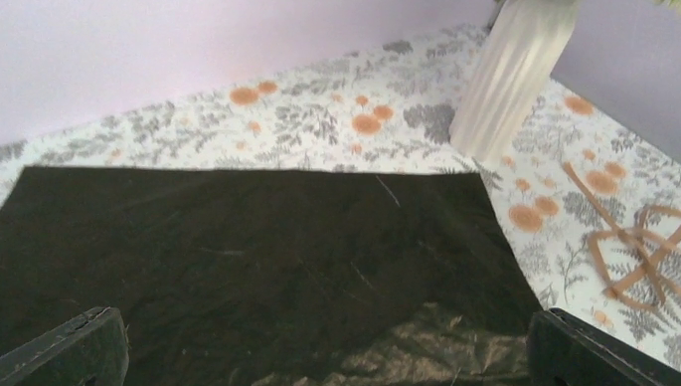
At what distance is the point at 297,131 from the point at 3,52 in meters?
0.341

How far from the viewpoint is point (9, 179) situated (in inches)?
18.32

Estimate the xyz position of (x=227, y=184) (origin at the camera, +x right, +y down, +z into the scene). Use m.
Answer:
(-0.134, -0.010, 0.503)

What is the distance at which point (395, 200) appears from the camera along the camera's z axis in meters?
0.521

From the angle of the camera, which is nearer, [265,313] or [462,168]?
[265,313]

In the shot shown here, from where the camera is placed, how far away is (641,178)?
60.9 cm

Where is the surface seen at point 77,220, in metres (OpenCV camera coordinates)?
(-0.281, 0.029, 0.444)

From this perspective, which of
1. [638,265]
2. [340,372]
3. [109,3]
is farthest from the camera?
[638,265]

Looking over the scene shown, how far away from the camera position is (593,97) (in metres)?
0.785

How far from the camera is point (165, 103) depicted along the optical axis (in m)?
0.581

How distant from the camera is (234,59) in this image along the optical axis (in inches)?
23.62

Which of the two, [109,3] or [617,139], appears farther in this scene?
[617,139]

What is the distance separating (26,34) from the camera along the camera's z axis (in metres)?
0.430

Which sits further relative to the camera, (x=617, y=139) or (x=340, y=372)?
(x=617, y=139)

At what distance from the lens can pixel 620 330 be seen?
0.453m

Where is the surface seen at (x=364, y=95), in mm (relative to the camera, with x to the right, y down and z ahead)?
(35, -149, 650)

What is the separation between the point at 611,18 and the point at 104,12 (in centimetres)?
75.8

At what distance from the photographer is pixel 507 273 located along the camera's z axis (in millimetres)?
467

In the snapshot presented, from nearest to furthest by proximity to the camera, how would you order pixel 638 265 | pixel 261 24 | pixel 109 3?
pixel 109 3
pixel 638 265
pixel 261 24

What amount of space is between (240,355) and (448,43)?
0.647 m

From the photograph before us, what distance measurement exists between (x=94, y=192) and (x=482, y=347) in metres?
0.438

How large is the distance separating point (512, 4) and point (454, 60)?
0.296 m

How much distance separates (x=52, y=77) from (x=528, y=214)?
0.590 m
